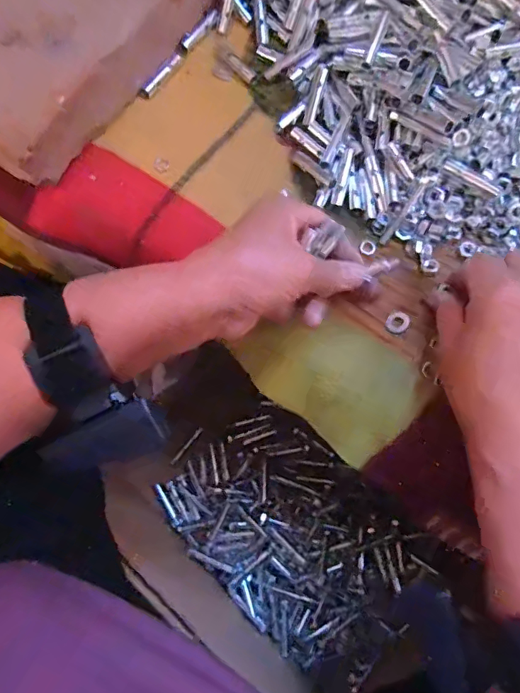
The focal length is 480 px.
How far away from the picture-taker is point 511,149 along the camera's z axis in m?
0.35

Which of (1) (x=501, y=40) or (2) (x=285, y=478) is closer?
(1) (x=501, y=40)

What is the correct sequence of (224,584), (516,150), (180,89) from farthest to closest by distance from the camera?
(224,584), (180,89), (516,150)

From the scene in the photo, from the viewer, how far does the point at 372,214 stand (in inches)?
14.88

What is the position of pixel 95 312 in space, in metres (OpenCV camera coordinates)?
(-0.089, -0.019, 0.262)

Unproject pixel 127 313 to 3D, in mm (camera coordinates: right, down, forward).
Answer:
(-72, -18, 264)

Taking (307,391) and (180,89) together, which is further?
(180,89)

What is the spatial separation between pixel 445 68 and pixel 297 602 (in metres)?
0.53

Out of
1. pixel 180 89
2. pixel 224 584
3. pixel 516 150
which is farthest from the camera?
pixel 224 584

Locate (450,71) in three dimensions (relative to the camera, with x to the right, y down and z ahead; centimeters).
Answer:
(14.2, -20.5, 36.1)

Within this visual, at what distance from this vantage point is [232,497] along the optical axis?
1.869 feet

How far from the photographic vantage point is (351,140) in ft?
1.27

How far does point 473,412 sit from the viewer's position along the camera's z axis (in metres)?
0.27

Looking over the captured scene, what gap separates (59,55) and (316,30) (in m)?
0.21

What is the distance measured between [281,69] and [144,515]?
47.7cm

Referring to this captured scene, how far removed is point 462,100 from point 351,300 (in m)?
0.17

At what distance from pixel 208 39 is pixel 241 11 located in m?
0.04

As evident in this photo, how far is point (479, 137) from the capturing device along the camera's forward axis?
0.36m

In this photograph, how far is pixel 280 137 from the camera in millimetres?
400

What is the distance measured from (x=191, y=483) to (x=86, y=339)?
35.8cm

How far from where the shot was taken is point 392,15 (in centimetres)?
37.8

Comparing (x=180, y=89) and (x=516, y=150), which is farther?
(x=180, y=89)

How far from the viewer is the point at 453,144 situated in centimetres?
35.8
